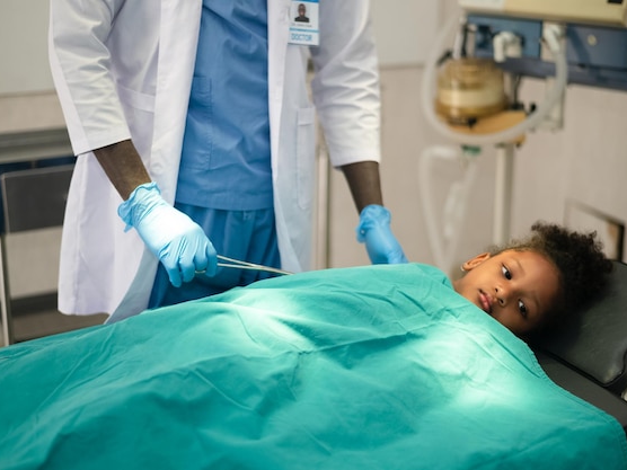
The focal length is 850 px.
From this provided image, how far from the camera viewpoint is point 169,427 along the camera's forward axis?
1183 millimetres

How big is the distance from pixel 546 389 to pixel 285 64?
79 centimetres

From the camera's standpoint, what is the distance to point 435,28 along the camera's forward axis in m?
3.24

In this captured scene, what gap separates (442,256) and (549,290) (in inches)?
50.9

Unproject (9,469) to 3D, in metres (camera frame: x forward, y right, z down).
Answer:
(1.10, -0.40, 0.30)

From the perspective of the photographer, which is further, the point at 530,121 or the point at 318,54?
the point at 530,121

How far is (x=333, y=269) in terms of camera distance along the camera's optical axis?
164cm

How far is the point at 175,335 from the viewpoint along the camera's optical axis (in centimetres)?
137

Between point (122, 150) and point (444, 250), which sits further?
point (444, 250)

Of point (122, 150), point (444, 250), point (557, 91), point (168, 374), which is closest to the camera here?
point (168, 374)

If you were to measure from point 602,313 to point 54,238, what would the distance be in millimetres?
1816

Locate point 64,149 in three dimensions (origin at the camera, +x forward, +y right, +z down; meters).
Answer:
(2.35, -0.69, -0.24)

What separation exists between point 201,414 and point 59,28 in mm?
726

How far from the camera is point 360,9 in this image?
179 centimetres

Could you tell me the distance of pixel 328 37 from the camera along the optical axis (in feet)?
5.98

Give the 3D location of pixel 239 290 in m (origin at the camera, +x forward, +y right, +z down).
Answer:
(1.51, -0.13, 0.10)

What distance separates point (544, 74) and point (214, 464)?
1726 millimetres

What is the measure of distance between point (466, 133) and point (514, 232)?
1148 mm

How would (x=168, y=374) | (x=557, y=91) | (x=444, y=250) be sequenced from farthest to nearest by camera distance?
1. (x=444, y=250)
2. (x=557, y=91)
3. (x=168, y=374)

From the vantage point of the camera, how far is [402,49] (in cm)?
318

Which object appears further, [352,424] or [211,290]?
[211,290]

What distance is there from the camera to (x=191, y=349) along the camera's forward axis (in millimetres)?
1304

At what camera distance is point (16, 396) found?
4.23 ft
